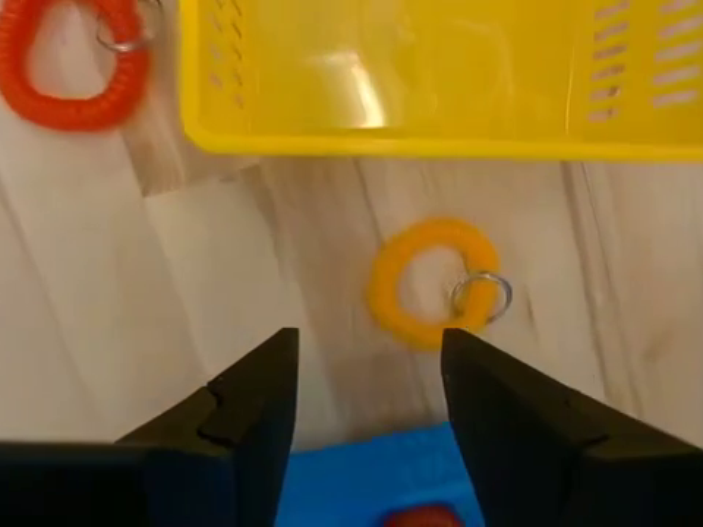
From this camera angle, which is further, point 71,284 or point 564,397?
point 71,284

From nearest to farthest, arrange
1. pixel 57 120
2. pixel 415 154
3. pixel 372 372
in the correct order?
pixel 415 154
pixel 57 120
pixel 372 372

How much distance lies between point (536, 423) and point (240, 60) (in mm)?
142

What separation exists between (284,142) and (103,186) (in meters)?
0.086

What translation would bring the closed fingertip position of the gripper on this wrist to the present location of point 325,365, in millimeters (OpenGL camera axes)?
(-15, -21, -77)

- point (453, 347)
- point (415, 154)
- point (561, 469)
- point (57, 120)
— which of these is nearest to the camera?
point (561, 469)

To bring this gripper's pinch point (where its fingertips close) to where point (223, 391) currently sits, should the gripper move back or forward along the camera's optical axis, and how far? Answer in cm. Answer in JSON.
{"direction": "back", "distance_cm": 3.9}

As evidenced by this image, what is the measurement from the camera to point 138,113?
16.3 cm

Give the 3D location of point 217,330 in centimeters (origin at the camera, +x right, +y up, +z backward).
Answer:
(-5.1, -2.5, -17.7)

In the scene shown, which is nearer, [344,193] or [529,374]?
[529,374]

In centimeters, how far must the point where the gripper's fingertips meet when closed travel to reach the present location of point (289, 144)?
5.3

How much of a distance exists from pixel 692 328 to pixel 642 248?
0.044m

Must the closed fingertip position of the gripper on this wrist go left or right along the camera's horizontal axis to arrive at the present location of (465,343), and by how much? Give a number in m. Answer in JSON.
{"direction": "right", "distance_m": 0.018}

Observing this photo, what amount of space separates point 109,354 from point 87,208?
0.178ft

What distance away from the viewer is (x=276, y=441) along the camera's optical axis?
3.12 inches

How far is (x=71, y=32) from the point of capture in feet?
0.512

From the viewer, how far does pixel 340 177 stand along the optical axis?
178 mm

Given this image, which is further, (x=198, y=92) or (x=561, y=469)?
(x=198, y=92)

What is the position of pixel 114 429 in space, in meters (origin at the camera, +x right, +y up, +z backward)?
(-0.090, -0.063, -0.175)

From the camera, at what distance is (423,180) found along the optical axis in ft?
0.604

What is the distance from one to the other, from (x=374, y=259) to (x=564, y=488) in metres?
0.127

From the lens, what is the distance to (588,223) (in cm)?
19.8

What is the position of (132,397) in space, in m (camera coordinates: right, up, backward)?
(-0.083, -0.051, -0.175)

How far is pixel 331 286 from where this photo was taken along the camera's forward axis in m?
0.183

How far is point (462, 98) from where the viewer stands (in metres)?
0.181

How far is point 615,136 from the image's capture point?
168mm

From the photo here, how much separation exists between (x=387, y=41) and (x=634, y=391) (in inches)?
7.04
